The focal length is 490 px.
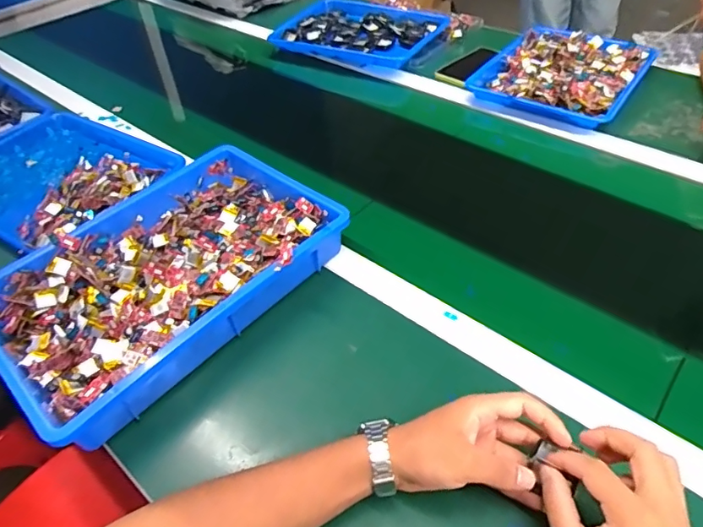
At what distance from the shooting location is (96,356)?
49.5 centimetres

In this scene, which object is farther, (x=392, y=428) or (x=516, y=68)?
(x=516, y=68)

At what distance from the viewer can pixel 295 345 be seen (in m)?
0.52

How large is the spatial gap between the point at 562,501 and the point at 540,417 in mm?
58

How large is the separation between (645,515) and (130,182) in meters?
0.69

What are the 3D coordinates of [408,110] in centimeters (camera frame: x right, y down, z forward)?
(11.1, -30.0, 96.4)

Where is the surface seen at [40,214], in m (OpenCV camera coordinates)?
(-0.433, -0.069, 0.689)

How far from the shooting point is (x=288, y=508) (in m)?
0.36

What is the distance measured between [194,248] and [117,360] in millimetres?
165

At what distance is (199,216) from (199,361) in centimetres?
21.7

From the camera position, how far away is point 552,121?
769mm

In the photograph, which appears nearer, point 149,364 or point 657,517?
point 657,517

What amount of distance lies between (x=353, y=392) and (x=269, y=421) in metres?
0.09

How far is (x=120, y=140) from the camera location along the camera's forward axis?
80.2 cm

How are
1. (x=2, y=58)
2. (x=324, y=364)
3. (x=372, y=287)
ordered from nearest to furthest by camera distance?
(x=324, y=364) < (x=372, y=287) < (x=2, y=58)

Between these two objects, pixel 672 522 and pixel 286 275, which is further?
pixel 286 275

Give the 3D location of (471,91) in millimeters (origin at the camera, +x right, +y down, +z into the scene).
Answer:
(205, -296, 846)

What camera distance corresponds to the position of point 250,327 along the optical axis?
1.774ft

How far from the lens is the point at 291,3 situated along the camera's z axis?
1.23 metres

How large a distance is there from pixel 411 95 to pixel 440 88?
3.56 inches

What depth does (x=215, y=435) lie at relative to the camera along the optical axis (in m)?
0.46

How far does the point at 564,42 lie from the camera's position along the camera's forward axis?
91.9 cm

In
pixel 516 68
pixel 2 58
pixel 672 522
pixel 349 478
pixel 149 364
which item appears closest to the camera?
pixel 672 522
